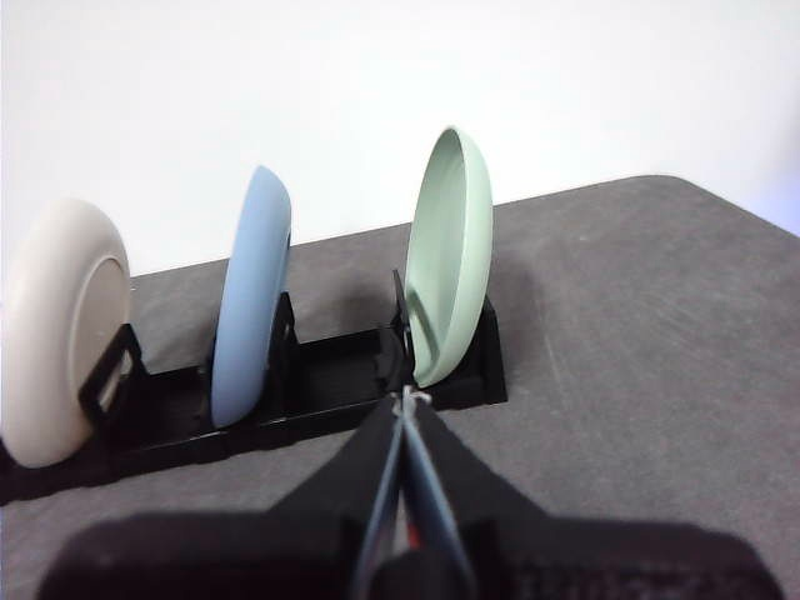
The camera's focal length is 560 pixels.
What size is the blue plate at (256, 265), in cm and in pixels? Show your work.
Actual size ~ 17.6 cm
Edges: (227, 423), (275, 175)
Size in the image = sqrt((275 - 227)**2 + (423 - 175)**2) = 253 px
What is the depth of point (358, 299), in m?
0.620
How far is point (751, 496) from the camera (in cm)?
32.6
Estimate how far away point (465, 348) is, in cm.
37.7
